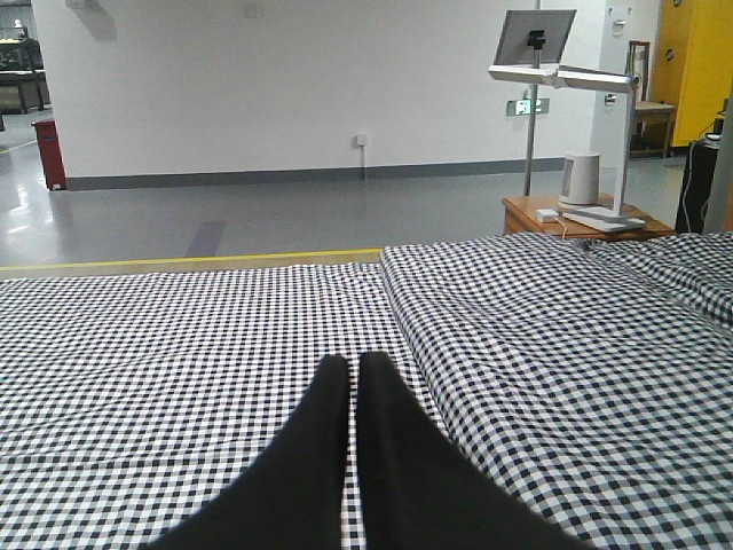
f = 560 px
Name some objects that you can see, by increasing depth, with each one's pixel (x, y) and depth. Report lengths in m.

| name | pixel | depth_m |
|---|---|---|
| white cylindrical container | [582, 169] | 1.899 |
| wooden side table | [520, 212] | 1.938 |

